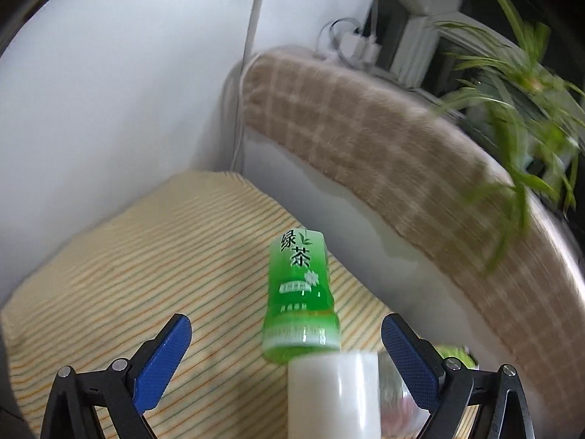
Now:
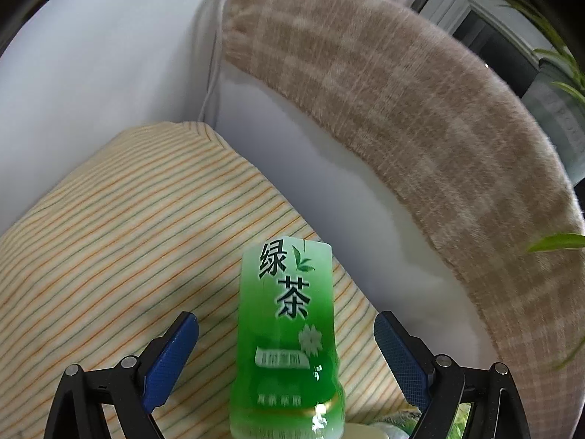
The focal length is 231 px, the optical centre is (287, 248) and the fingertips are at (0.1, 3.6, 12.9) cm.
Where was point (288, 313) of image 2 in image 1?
[298, 264]
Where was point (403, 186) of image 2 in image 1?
[371, 197]
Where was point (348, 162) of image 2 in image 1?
[336, 190]
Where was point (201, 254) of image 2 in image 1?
[243, 251]
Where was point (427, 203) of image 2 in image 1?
[388, 205]
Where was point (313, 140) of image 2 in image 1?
[312, 178]
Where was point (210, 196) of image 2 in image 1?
[246, 218]
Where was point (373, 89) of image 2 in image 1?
[341, 138]
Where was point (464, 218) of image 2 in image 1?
[413, 208]
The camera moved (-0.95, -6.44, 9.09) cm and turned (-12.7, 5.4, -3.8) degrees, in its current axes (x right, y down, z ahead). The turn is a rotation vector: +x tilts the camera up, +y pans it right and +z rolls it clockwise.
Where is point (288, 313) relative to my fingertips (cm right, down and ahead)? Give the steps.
Same point in image 1: (298, 264)
Lens distortion: small
With the camera's turn undone = (298, 264) rotated by (12.7, -5.4, 3.8) degrees = (277, 212)
Shift in y = 212 − 313 = -101 px
Pixels from centre = 212 − 248 = -36 px
Depth = (focal length × move down − pixels from centre × move ahead) ÷ shift = (231 × (-6.44) − (-36) × 9.09) ÷ (-101) = (-1487.64 − (-327.24)) ÷ (-101) = -1160.4 ÷ (-101) = 11.5 cm
Right of the camera = (x − centre x) × depth ÷ focal length = (288 − 287) × 11.5 ÷ 231 = 0.0 cm
Down from the camera = (y − centre y) × depth ÷ focal length = (313 − 248) × 11.5 ÷ 231 = 3.2 cm
From the fingertips = (right, down, depth) − fingertips = (0.0, 3.2, 11.5) − (0.1, 3.6, 12.9) = (-0.1, -0.4, -1.4) cm
Would the fingertips close on that exact spot? yes
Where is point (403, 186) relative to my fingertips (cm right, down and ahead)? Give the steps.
Same point in image 1: (371, 197)
Lens distortion: too large to triangulate
Estimated depth ≈ 16.8 cm
Right of the camera ≈ 9.6 cm
Down from the camera ≈ -5.1 cm
From the fingertips = (right, down, depth) − fingertips = (9.6, -5.1, 16.8) − (0.1, 3.6, 12.9) = (9.5, -8.7, 3.9) cm
Would the fingertips close on that exact spot? no
